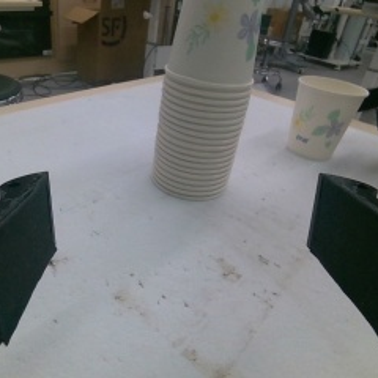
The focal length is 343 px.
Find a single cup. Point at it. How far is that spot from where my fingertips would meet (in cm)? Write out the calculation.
Where the fingertips would meet: pixel (180, 211), depth ≈ 11.4 cm
Single cup: pixel (325, 117), depth ≈ 36.5 cm
Ahead = object depth - fingertip depth = 36.5 - 11.4 = 25.1 cm
Right of the fingertips ≈ 17.7 cm
Down from the fingertips ≈ -8.4 cm
Distance = sqrt(ahead^2 + right^2 + down^2) = sqrt(25.1^2 + 17.7^2 + (-8.4)^2) = 31.8 cm
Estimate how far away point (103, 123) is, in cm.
42.3
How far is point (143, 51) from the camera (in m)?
2.592
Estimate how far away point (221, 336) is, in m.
0.188
